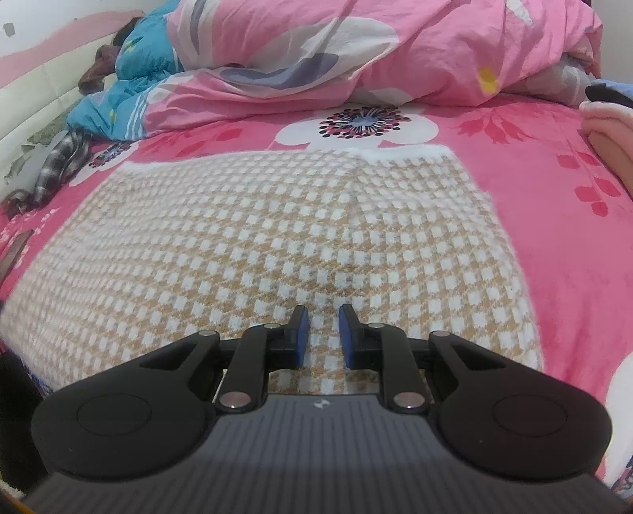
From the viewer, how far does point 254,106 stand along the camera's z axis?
49.2 centimetres

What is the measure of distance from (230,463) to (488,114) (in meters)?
0.55

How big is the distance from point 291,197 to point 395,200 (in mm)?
69

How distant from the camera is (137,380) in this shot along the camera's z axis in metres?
0.06

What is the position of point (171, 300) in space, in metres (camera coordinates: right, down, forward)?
(-0.089, 0.033, 0.158)

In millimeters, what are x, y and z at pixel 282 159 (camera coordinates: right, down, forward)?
(-34, -75, 250)

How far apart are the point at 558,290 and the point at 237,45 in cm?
56.6

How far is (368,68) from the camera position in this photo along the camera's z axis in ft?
1.24

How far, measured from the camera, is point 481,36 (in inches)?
13.93

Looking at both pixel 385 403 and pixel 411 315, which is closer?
pixel 385 403

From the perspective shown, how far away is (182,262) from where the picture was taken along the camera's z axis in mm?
176

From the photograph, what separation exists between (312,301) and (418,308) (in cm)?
5.3

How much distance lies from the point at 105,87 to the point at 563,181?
4.653 feet

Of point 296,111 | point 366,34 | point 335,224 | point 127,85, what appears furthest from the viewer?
point 127,85

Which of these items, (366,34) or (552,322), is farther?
(366,34)

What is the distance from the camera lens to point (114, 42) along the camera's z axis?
902mm

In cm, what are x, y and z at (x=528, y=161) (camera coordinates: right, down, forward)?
(27.1, -11.0, 30.7)

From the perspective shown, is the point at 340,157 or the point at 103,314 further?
the point at 340,157

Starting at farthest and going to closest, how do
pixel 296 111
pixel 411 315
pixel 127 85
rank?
1. pixel 127 85
2. pixel 296 111
3. pixel 411 315

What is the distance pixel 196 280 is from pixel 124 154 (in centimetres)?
58.6

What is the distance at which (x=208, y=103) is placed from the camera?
516mm

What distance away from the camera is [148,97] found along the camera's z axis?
0.57 m

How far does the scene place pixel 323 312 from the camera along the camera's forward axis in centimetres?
14.2
